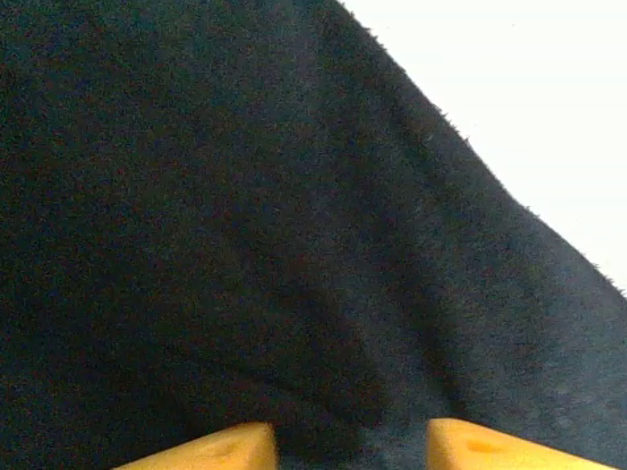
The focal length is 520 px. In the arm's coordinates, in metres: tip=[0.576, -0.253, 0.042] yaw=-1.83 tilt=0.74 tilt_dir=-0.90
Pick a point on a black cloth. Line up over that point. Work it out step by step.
Black cloth: at (201, 217)
Where the gripper would land: (323, 430)
Error right in the picture ≈ -0.024 m
Error up in the picture ≈ 0.043 m
Picture right, in the arm's axes = (cos(yaw), sin(yaw)) = (cos(-1.83), sin(-1.83)) = (-0.256, -0.967)
Picture up, in the arm's axes = (-sin(yaw), cos(yaw)) = (0.967, -0.256)
Move = error right × picture right + error up × picture up = -0.024 × (-0.256, -0.967) + 0.043 × (0.967, -0.256) = (0.048, 0.012) m
New position = tip + move = (0.576, -0.253) + (0.048, 0.012) = (0.624, -0.241) m
Distance to move = √(0.048² + 0.012²) = 0.049 m
Already lined up (within 0.02 m)? 0.049 ≥ 0.02, so no
